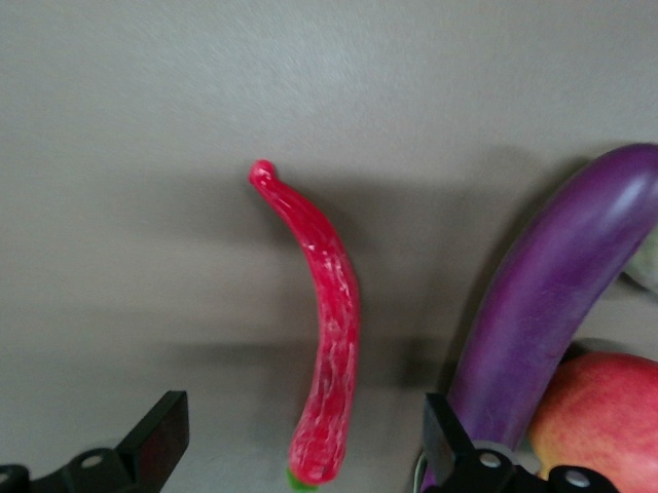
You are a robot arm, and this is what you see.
Prompt: Looking through the gripper camera, what's the vertical distance between the gripper's aim line and the red chili pepper at x=326, y=328?
Response: Up 2.4 cm

Prompt: Am I, at my fingertips, closer than 5 cm to the purple eggplant at x=544, y=317?
Response: No

Prompt: Tool tip moves 4.3 cm along its heading. Still short of the red chili pepper at x=326, y=328 afterwards?
Response: No

